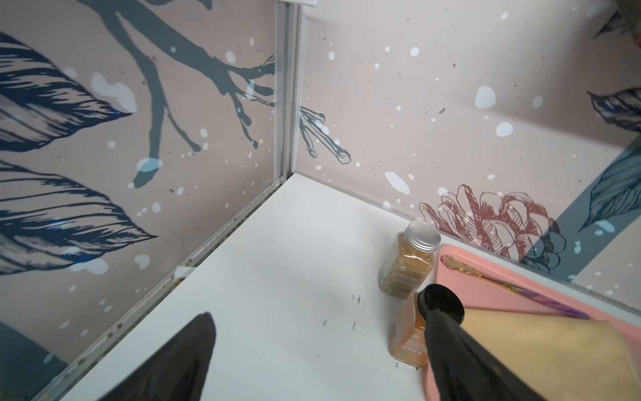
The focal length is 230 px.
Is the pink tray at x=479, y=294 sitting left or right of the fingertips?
right
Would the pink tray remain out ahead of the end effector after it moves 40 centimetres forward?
nope
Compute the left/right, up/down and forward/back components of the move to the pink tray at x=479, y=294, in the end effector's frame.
right 25.8 centimetres, down 20.7 centimetres and forward 19.3 centimetres
